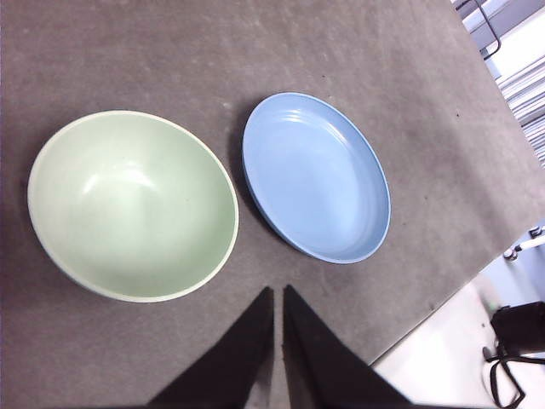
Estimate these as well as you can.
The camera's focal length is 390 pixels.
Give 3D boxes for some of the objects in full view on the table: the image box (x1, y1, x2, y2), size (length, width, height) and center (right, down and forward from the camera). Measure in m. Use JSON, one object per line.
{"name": "light green bowl", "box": [28, 111, 238, 302], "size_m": [0.138, 0.133, 0.052], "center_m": [-0.097, 0.006, 0.287]}
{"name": "blue plate", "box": [243, 93, 391, 263], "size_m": [0.193, 0.187, 0.023], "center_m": [0.051, -0.029, 0.428]}

